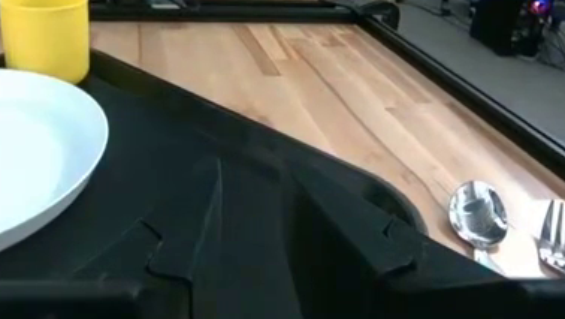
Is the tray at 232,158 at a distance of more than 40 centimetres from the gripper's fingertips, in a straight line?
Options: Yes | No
No
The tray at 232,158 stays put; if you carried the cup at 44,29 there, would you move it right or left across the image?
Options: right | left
right
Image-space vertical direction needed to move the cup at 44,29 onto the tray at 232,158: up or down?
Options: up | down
down
